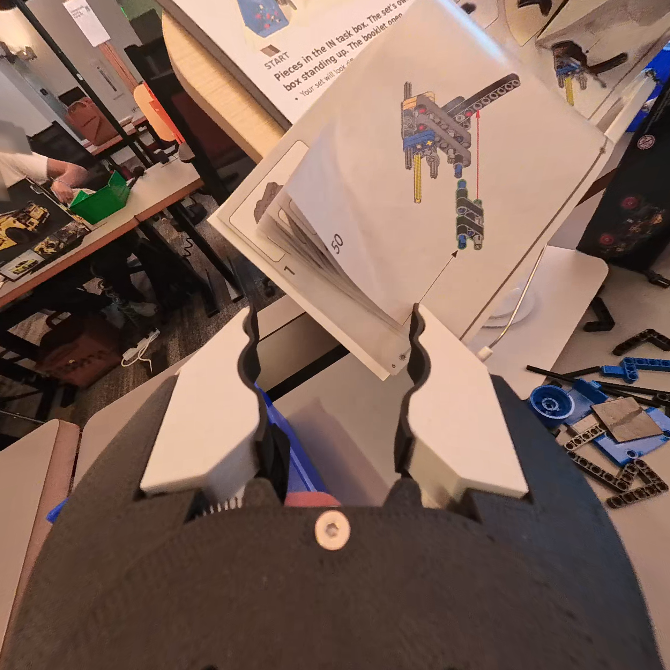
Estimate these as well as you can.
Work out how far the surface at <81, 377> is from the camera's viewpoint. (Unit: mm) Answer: About 1726 mm
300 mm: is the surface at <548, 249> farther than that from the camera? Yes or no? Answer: Yes
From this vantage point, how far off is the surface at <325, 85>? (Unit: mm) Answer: About 147 mm
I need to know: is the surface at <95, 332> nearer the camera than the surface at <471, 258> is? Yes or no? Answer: No
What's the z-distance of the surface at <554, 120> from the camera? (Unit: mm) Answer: About 152 mm
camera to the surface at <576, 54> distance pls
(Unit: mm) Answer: About 193 mm
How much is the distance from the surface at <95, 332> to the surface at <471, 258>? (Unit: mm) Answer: About 2215 mm
